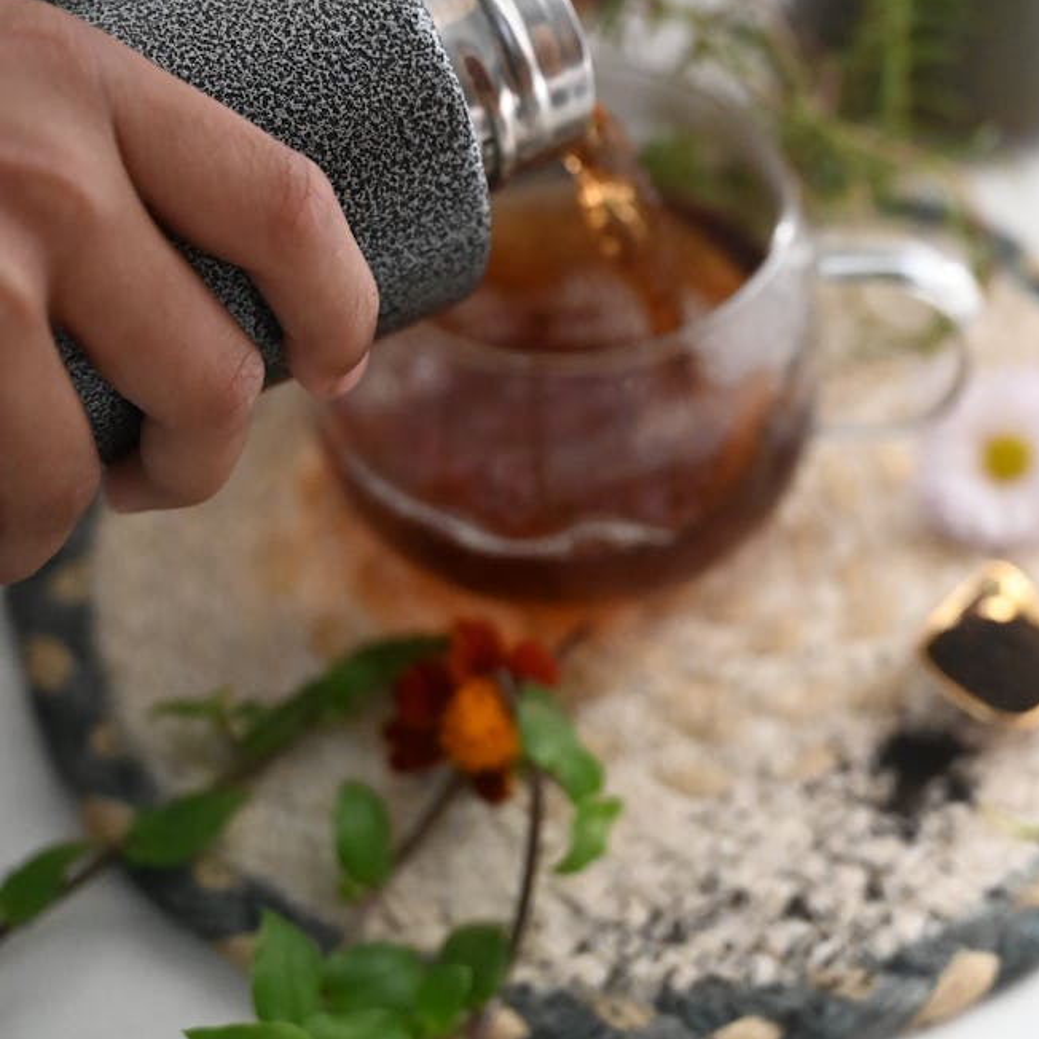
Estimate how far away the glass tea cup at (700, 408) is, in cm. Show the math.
Edges: (755, 121), (409, 554)
Actual span: about 14.1 cm
Span in the image = sqrt((755 - 409)^2 + (554 - 121)^2) = 554 px
Focal length: about 1890 px
Distance from the camera = focal length * actual span / span in the image = 1890 * 14.1 / 554 = 48.1 cm
